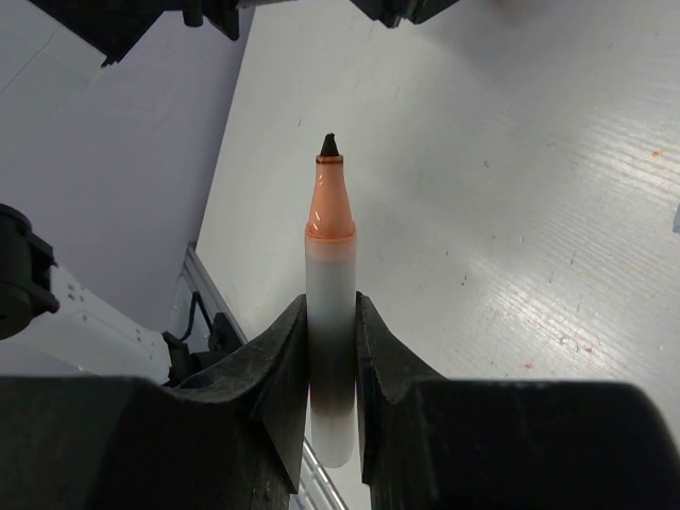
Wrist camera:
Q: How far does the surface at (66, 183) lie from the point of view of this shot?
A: About 631 millimetres from the camera.
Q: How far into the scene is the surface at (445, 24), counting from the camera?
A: Estimated at 349 millimetres.
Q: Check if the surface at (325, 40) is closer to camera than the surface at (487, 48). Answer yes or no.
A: no
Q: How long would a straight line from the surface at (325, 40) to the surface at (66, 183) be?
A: They're about 453 millimetres apart.
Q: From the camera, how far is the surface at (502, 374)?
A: Roughly 299 millimetres.
